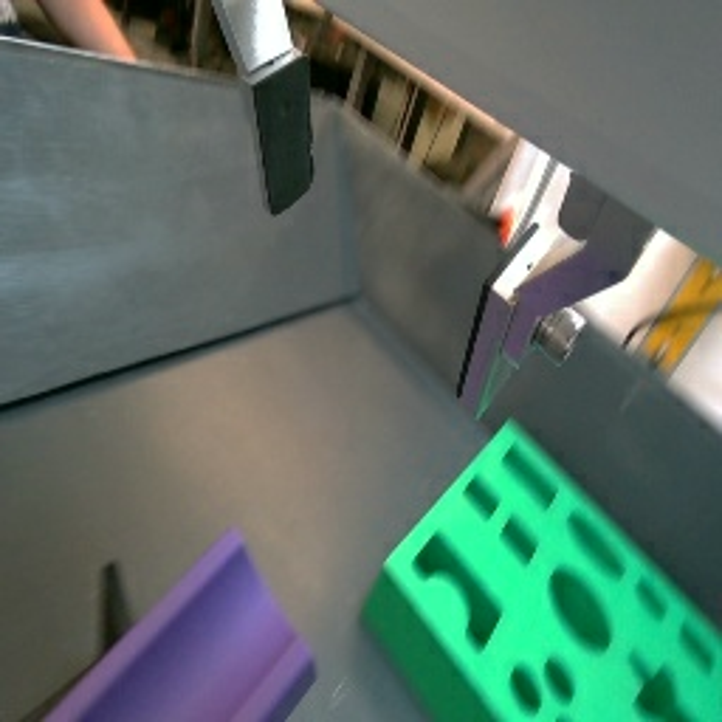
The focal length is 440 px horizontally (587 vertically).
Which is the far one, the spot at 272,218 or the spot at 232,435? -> spot at 272,218
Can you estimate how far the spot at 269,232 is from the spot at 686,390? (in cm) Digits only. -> 47.7
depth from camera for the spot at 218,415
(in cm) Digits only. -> 39.4
